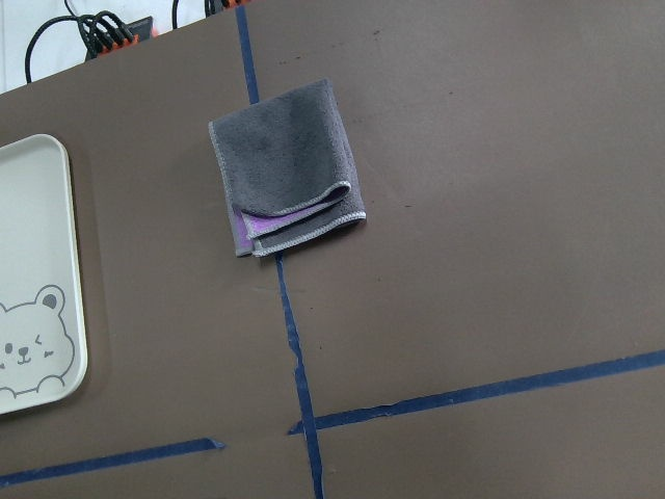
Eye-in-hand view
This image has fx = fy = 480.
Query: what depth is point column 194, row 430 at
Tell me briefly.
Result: Point column 194, row 430 sits 406 mm from the camera.
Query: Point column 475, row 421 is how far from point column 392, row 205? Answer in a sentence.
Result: In the real scene, point column 392, row 205 and point column 475, row 421 are separated by 180 mm, point to point.
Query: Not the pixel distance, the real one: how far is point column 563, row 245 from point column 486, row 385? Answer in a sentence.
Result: The estimated distance from point column 486, row 385 to point column 563, row 245 is 121 mm.
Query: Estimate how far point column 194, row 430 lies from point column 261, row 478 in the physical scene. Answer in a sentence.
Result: The estimated distance from point column 194, row 430 to point column 261, row 478 is 70 mm.
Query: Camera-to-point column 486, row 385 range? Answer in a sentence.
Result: Point column 486, row 385 appears at a camera distance of 360 mm.
